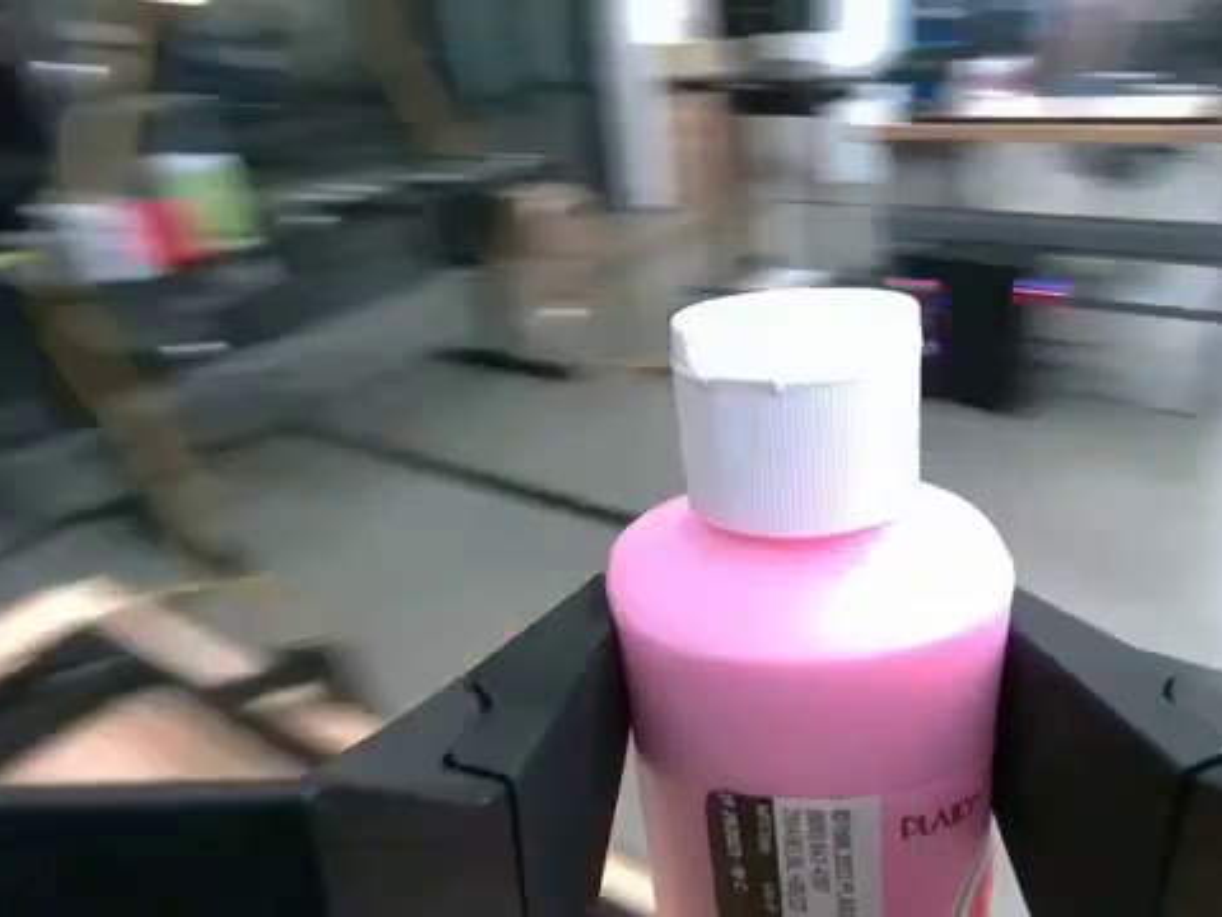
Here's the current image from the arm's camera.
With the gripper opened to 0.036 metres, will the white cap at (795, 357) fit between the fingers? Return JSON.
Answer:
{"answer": true}
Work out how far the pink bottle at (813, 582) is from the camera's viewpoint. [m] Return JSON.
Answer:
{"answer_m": 0.085}
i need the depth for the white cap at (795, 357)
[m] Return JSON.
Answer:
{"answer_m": 0.082}
